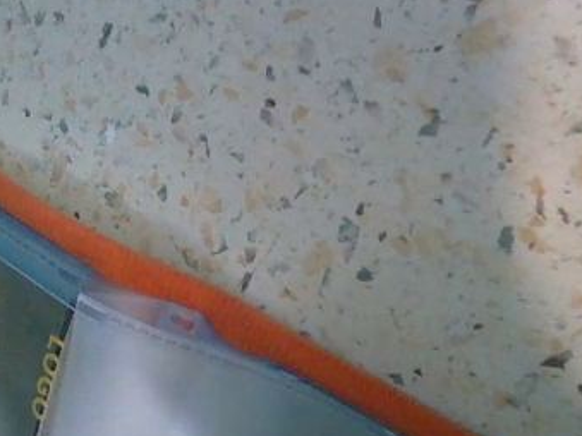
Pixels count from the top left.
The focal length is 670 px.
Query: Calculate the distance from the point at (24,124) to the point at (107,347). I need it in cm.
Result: 5.2 centimeters.
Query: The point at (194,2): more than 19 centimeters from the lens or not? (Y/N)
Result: N.
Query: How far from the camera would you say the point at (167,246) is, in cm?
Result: 10.8 centimeters.
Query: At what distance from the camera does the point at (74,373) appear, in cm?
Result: 9.8 centimeters.
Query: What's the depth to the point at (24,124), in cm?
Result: 12.5 centimeters.
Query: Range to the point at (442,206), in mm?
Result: 86 millimeters.
